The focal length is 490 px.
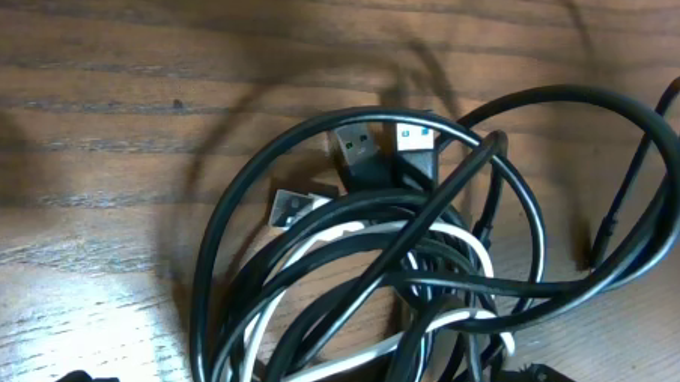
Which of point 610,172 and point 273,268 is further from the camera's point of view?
point 610,172

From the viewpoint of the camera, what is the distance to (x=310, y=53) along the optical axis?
0.492 feet

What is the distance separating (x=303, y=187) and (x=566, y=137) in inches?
5.32

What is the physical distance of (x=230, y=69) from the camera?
138 mm

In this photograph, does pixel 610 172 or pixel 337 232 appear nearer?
pixel 337 232

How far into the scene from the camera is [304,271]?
13.5cm

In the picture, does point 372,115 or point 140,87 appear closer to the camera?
point 140,87

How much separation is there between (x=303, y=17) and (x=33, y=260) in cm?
10.0

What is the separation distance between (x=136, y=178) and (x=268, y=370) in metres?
0.062

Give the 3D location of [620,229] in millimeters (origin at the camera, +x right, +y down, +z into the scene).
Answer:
(149, 21, 269)

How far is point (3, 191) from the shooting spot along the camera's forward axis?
0.367 ft

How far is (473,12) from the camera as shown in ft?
0.599

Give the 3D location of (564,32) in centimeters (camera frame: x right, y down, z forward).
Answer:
(9.3, -6.5, 21.2)

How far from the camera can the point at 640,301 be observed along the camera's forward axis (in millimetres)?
299

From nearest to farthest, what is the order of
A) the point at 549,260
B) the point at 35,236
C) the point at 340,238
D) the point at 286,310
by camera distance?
the point at 35,236 < the point at 340,238 < the point at 286,310 < the point at 549,260

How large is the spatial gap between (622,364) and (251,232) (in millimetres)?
270

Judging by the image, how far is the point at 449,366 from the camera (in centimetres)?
19.0

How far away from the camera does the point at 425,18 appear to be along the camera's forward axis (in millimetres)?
171

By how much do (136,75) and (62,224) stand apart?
4.3 cm

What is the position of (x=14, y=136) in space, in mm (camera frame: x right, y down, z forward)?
(-78, -13, 111)

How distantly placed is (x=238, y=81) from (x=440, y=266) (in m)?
0.089

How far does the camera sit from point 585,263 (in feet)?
0.848

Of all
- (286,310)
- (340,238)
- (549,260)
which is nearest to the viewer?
(340,238)
